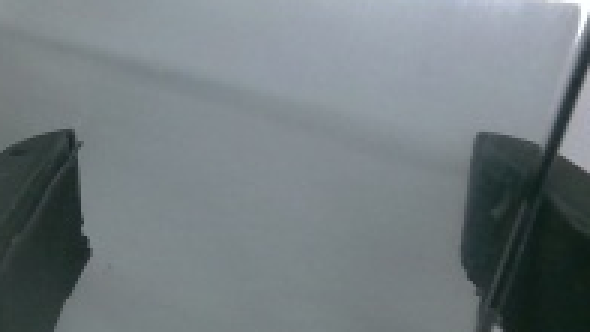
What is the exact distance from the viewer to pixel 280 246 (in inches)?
5.79

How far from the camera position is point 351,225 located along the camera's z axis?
15.1cm

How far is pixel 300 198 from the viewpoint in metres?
0.153

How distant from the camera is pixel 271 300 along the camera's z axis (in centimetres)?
14.5

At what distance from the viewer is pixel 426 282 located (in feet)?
0.474

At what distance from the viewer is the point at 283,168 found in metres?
0.156

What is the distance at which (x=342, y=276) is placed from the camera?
147 millimetres

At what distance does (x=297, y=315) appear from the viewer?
14.4cm

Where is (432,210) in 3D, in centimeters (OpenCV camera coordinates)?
(3.0, 1.0, 15.1)

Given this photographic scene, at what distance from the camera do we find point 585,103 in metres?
0.175
